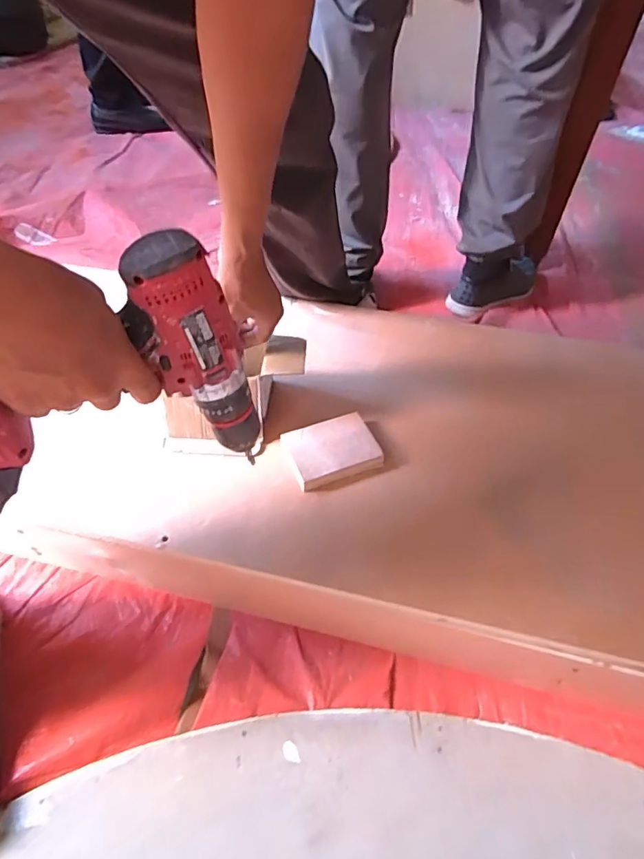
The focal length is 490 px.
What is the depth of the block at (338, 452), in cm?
57.6
